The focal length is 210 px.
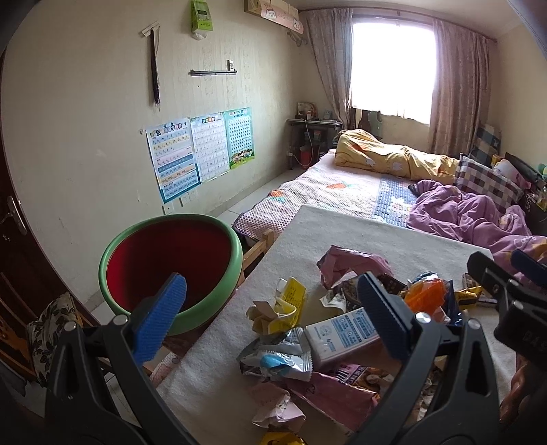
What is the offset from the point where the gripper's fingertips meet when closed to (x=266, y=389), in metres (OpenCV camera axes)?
(-0.006, 0.146, 0.031)

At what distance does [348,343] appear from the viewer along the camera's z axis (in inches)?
7.47

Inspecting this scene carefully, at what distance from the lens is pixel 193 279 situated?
1.458ft

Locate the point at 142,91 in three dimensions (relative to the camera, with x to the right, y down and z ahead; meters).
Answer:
(-0.862, -0.814, 1.023)

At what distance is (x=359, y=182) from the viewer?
1.44 metres

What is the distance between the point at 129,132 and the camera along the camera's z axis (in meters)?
1.06

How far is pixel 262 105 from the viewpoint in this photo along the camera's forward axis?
212.4 cm

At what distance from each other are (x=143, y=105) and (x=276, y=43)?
1.86 metres

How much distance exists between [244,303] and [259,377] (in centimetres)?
11.8

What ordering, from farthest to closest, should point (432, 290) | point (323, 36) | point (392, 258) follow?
point (323, 36), point (392, 258), point (432, 290)

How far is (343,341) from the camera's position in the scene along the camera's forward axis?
19.3cm

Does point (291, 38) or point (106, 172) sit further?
point (291, 38)

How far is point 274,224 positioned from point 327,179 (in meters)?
0.67

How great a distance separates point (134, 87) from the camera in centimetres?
96.2

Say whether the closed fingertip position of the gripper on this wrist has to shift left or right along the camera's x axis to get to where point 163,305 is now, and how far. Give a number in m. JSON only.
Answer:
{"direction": "left", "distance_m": 0.048}

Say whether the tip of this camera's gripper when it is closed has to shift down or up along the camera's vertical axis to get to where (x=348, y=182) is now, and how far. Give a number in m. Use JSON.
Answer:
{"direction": "up", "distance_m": 0.269}

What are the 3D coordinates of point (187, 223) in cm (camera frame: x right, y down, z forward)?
(-16.7, 1.8, 39.0)

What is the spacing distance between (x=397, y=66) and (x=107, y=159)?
315.0 centimetres

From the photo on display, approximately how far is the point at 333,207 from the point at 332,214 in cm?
70.9

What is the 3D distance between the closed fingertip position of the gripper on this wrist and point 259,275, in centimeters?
21.9

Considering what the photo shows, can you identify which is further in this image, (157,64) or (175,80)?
(175,80)

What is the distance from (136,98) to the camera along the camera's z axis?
1012 mm

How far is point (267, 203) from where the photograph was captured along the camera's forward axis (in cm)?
117.0

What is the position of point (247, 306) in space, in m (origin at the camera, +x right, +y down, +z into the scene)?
(-0.037, 0.135, 0.287)

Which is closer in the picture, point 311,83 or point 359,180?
point 359,180

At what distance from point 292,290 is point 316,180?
4.230 ft

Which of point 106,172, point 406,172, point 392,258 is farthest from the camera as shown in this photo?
point 406,172
